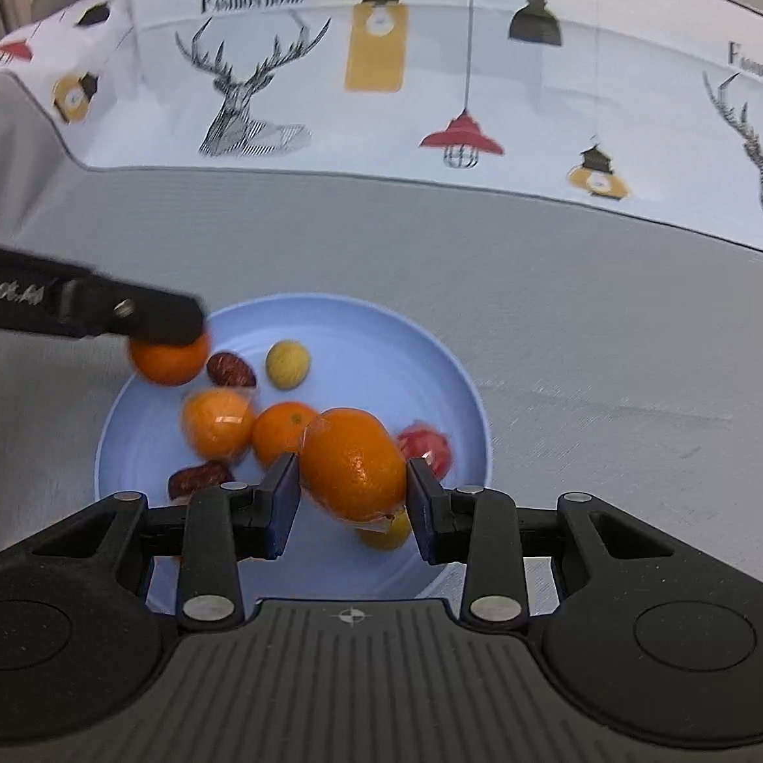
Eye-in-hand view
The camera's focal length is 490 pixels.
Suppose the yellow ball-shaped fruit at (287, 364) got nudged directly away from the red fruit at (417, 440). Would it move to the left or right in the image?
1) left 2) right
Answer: 1)
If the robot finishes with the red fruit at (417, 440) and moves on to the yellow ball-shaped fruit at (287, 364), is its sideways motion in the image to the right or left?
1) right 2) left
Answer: 2)
